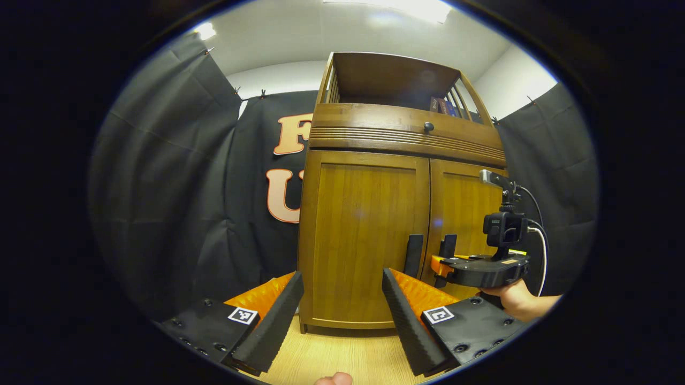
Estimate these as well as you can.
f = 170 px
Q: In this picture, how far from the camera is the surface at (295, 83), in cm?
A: 99.0 cm
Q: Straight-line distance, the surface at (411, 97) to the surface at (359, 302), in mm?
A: 1036 mm
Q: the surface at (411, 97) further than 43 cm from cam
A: Yes
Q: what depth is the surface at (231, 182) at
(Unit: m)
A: 0.869 m
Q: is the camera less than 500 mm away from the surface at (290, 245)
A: No
